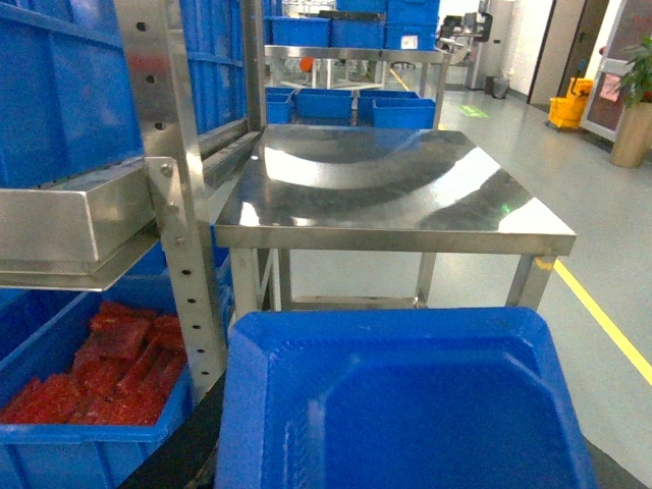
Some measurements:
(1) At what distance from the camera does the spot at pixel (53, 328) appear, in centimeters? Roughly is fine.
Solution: That's 87 centimeters.
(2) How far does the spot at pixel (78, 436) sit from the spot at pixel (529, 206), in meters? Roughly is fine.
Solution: Roughly 0.81 meters in a straight line.
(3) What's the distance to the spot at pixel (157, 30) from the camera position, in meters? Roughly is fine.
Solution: The depth is 0.41 meters.
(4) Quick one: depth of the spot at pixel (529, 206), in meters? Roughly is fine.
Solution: I'd estimate 0.72 meters.
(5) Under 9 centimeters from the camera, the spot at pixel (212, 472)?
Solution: Yes.
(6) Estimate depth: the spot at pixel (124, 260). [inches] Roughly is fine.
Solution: Roughly 18 inches from the viewpoint.
